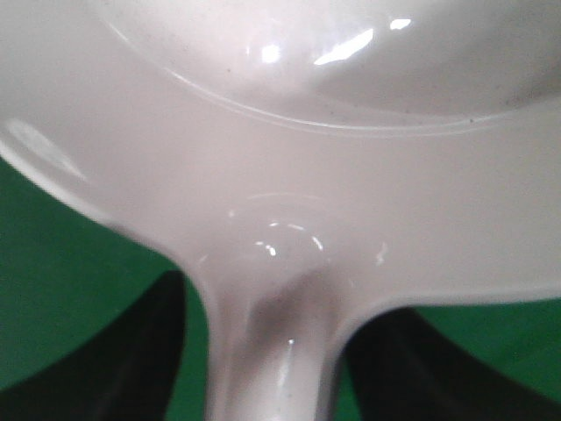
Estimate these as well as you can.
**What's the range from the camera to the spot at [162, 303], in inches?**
3.8

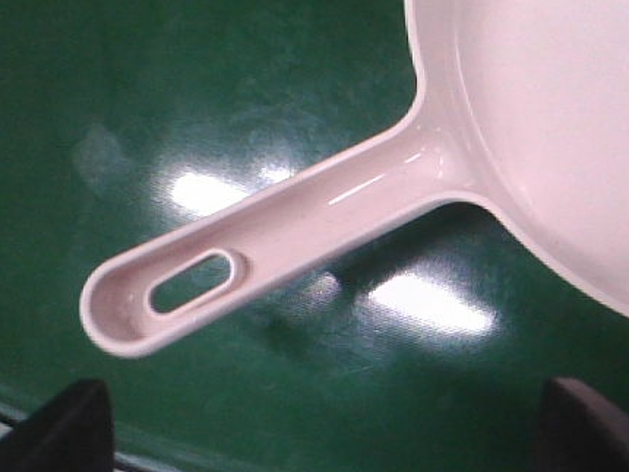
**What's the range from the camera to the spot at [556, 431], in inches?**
4.3

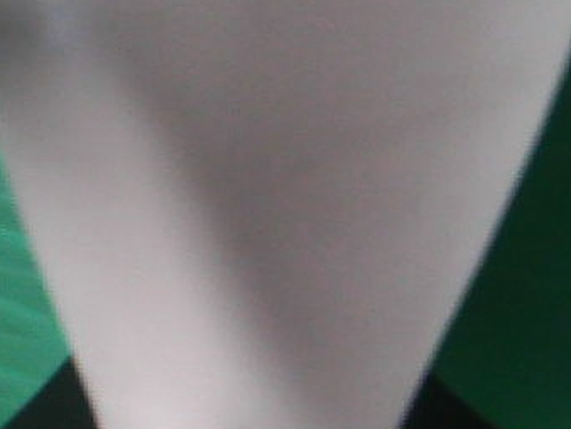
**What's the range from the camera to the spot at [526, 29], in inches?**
4.7

